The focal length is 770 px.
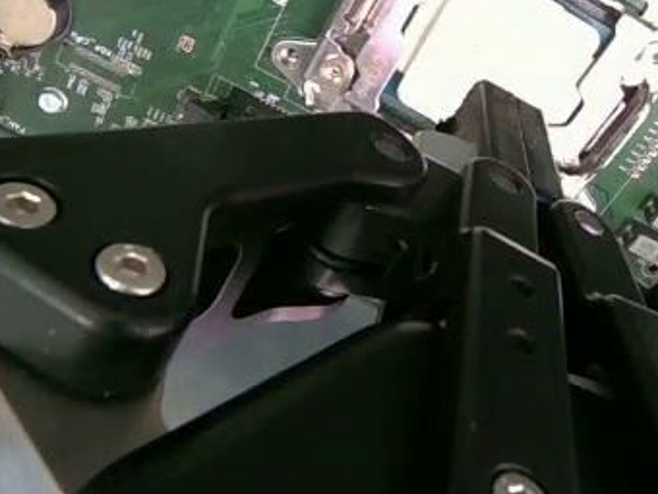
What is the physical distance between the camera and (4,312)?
0.074m

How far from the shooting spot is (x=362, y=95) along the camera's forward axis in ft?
0.667

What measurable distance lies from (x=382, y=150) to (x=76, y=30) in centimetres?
13.4

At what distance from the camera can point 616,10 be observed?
18.0 centimetres

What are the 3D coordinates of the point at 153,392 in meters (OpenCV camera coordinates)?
(-0.017, 0.014, 0.080)

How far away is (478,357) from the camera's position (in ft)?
0.253

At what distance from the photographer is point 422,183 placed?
117 mm

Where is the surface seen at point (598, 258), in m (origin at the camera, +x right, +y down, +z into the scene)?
(0.041, 0.002, 0.114)

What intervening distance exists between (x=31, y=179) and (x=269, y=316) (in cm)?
4.2

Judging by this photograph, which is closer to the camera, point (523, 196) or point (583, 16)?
point (523, 196)

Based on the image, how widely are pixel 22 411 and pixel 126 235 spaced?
18 millimetres

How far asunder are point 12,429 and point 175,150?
3.5 cm

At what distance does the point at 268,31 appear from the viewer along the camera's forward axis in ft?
0.671

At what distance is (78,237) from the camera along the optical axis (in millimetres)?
77

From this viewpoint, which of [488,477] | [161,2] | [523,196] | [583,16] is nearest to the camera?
[488,477]

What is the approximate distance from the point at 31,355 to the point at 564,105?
6.14 inches

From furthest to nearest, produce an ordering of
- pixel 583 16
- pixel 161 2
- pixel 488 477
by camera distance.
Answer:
pixel 161 2 > pixel 583 16 > pixel 488 477

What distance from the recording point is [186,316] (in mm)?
76

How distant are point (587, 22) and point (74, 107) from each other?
5.70 inches

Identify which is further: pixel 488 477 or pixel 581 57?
pixel 581 57

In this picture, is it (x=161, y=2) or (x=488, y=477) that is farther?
(x=161, y=2)

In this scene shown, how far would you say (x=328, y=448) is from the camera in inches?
2.82

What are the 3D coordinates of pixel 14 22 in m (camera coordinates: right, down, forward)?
(-0.081, -0.059, 0.208)
